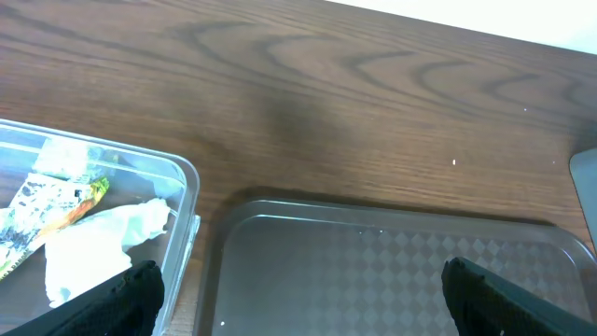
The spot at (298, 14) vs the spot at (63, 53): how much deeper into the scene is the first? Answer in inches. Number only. 3.2
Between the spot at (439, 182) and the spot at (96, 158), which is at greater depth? spot at (439, 182)
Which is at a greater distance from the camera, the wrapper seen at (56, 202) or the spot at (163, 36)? spot at (163, 36)
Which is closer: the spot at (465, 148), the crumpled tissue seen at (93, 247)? crumpled tissue seen at (93, 247)
